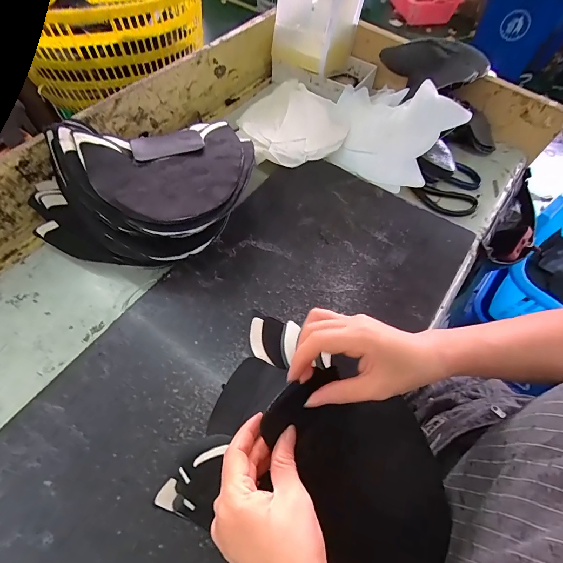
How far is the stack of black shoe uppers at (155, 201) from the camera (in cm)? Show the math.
Endpoints: (33, 191), (243, 192)
Actual size ≈ 27.4 cm
Size in pixels = √((243 - 33)² + (192 - 191)²) = 210 px
Focal length ≈ 330 px
Distance = focal length × actual size / size in pixels = 330 × 27.4 / 210 = 43.1 cm
